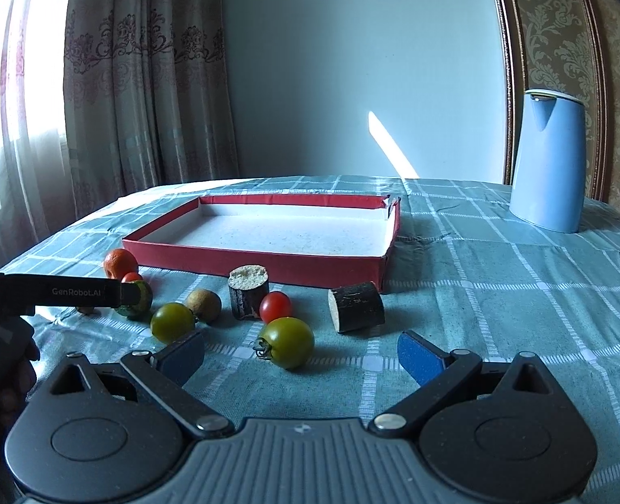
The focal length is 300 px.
**Please report the distance between the lens and the spot at pixel [380, 380]. Give it in m.**
0.171

**which of the green tomato @ [287, 342] and the blue kettle @ [548, 161] does the camera see from farther away**
blue kettle

**Please estimate how far the spot at pixel [385, 323] lies from the plain wall @ [366, 72]. Give it in m.**
1.122

**Pick the nearer of the plain wall @ [366, 72] and the spot at pixel [394, 361].**
spot at pixel [394, 361]

**How far into the scene is the spot at pixel [527, 284], counting from the camera in m?**
0.250

**What is the depth value of the spot at pixel [126, 322] in m?**
0.237

**depth check: the spot at pixel [487, 276] vs the spot at pixel [169, 186], which is farther**
spot at pixel [169, 186]

